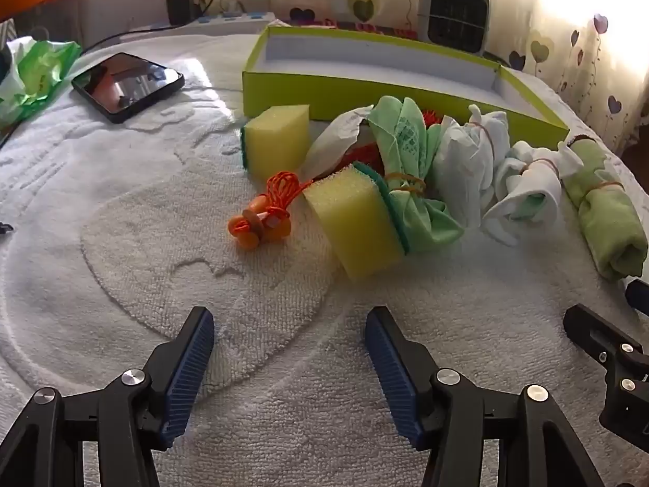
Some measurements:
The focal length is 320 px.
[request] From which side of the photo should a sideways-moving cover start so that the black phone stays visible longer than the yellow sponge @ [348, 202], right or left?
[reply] Right
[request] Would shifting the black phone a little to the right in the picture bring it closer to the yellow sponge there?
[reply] Yes
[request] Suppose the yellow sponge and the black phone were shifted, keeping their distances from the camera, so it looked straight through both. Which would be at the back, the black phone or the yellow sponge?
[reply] The black phone
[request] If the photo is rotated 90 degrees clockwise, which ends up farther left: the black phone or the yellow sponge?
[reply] The yellow sponge
